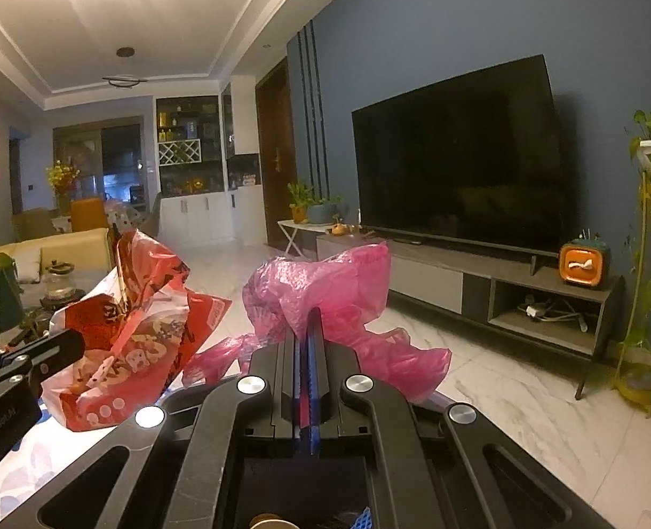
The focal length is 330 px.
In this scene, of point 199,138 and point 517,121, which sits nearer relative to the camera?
point 517,121

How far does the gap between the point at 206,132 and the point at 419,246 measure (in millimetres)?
4124

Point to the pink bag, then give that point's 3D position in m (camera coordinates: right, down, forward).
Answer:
[325, 297], at (0.000, 0.013, 0.130)

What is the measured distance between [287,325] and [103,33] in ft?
12.90

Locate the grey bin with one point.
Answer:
[322, 487]

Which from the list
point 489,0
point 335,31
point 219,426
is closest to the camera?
point 219,426

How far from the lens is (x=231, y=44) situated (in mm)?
3258

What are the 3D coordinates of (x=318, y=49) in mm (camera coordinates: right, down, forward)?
(-33, -2016, 2637)

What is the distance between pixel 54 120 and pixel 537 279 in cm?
586.0

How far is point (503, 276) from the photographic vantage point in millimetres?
1195

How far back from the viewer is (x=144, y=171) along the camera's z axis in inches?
170.34

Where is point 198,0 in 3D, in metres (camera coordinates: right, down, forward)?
(-1.154, -2.467, 2.185)

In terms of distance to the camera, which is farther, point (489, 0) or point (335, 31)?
point (335, 31)

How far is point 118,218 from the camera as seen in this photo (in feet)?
9.70

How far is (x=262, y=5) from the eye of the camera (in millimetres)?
2458

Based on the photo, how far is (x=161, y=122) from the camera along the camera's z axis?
4.28m

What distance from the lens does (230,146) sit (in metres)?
4.58

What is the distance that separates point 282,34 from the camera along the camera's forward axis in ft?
9.58

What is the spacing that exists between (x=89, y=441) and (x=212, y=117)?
5.25 m
